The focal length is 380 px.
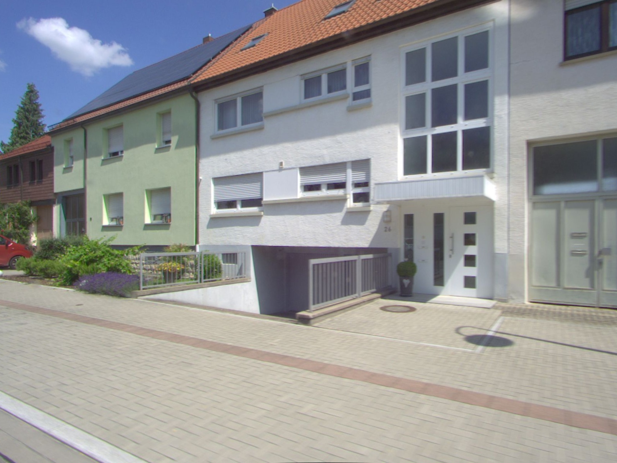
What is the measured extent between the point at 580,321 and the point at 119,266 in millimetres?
12818

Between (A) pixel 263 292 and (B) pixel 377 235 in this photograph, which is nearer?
(B) pixel 377 235

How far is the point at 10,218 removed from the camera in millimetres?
22220

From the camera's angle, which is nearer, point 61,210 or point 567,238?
point 567,238

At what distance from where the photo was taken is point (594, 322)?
6.54m

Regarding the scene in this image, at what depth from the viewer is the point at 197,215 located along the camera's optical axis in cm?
1421

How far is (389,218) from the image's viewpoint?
9878 millimetres

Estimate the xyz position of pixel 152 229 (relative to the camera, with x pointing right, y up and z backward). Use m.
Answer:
(-6.39, 0.06, -15.77)

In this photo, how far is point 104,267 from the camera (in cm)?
1226

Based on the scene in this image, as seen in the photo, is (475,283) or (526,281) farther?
(475,283)

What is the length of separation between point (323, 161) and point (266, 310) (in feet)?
18.0

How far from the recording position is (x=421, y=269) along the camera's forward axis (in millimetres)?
9547

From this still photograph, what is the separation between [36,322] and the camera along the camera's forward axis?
6.95m

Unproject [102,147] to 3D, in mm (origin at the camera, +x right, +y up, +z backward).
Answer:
(-9533, 3720, -18043)

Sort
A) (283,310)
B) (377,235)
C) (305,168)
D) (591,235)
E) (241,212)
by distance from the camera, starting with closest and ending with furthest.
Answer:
(591,235), (377,235), (305,168), (241,212), (283,310)

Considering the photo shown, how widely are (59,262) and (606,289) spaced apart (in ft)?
55.5

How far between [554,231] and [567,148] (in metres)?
1.72

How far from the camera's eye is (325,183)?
11.1 meters

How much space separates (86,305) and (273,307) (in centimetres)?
632

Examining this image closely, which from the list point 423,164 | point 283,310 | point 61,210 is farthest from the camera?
point 61,210

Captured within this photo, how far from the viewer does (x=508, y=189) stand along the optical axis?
831cm

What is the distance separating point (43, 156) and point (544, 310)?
24.7 metres

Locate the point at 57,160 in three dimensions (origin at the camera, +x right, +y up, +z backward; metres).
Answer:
(-13.27, 3.61, -20.64)
